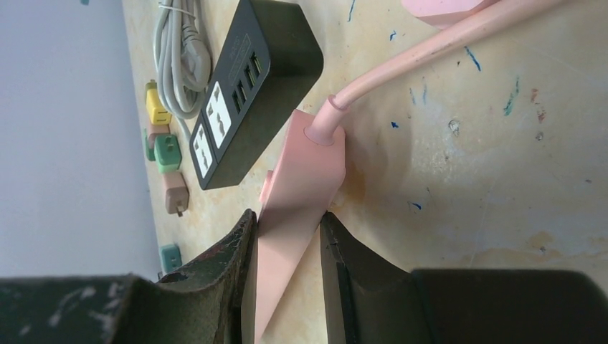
Measure the sideways offset of the plug at pixel <173, 184> from the jaws. No need to be exact. Answer: left: 17 cm
How far forward is the plug at pixel <173, 184>, measured from the fingertips along where the gripper points? No need to be exact. Answer: 18 cm
What advance is still needed to bring the fingertips level with the black power strip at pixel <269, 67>? No need to be exact. Answer: 5 cm
